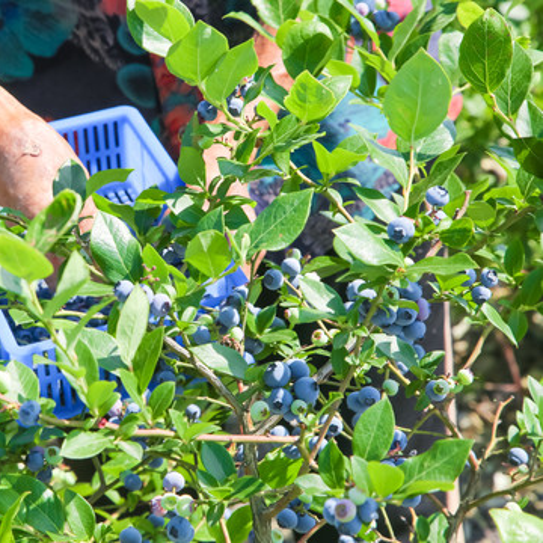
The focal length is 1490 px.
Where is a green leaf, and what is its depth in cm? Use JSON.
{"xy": [418, 98], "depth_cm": 82.5}
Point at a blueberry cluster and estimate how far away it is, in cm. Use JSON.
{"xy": [394, 312], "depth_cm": 90.6}
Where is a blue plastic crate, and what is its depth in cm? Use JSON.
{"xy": [97, 154], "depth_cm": 138.7}
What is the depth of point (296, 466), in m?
0.888
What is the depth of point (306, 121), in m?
0.882
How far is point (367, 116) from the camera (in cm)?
125.1
